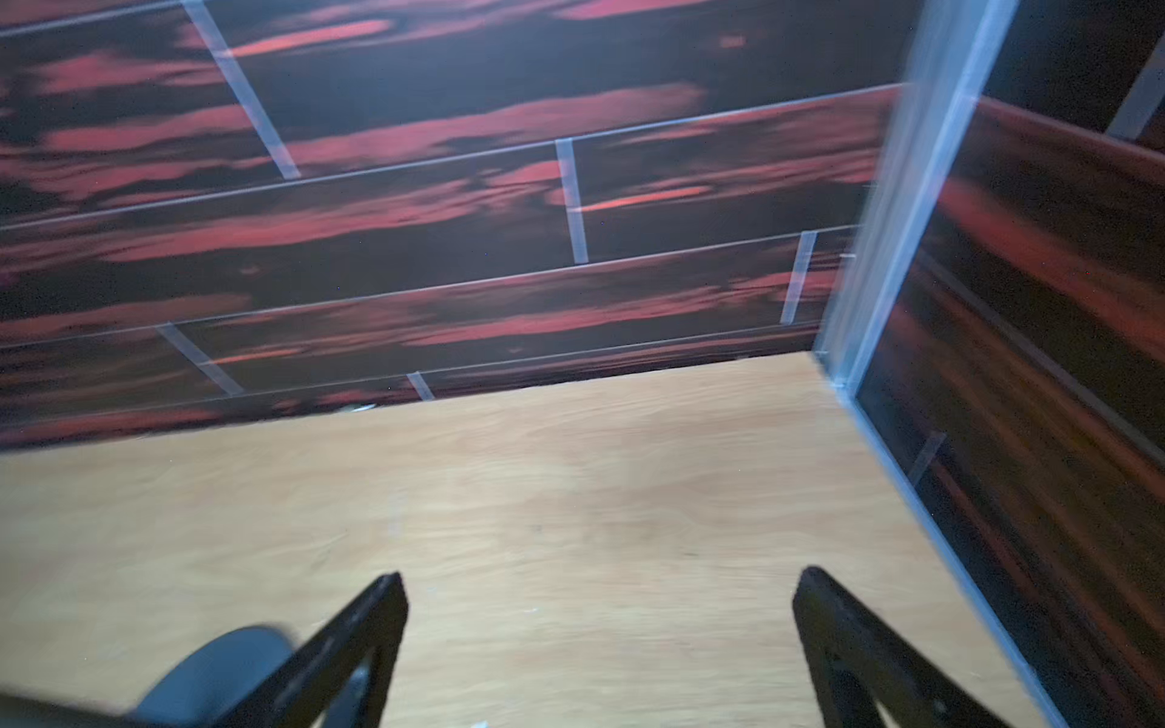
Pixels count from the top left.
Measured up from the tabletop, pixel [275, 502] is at 0 millimeters.
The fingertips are 245 millimeters off the tabletop.
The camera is 344 millimeters above the tabletop.
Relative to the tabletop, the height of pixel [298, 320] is 128 millimeters.
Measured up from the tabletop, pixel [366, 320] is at 118 millimeters.
